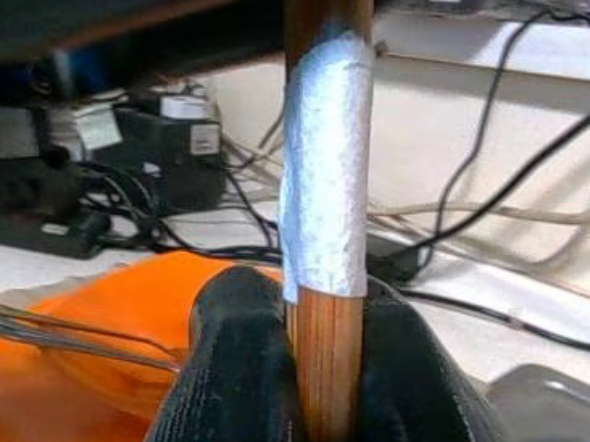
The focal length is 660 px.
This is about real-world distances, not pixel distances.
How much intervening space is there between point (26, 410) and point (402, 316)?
34.1cm

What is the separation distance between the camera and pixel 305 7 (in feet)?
0.218

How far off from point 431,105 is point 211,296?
1.797 ft

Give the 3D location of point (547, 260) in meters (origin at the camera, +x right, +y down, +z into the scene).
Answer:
(0.209, 0.033, 0.554)

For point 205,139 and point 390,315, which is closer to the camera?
point 390,315

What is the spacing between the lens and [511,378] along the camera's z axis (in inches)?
18.65

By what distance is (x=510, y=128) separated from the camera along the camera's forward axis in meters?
0.553

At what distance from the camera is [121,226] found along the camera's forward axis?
674 mm

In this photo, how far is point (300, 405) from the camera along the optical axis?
6.6 cm

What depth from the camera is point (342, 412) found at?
2.64 inches

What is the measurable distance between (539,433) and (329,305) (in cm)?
40.4

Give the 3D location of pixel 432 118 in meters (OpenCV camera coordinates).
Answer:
(0.125, -0.094, 0.605)

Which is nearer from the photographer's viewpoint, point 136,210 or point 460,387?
point 460,387

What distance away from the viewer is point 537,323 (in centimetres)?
55.0

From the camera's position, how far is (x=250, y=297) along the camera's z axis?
80mm

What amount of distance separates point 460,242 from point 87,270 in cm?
34.6

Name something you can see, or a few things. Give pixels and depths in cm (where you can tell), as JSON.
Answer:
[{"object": "white tape band", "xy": [321, 181]}, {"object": "fork", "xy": [50, 336], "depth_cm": 33.8}, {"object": "orange bowl", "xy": [76, 423]}]
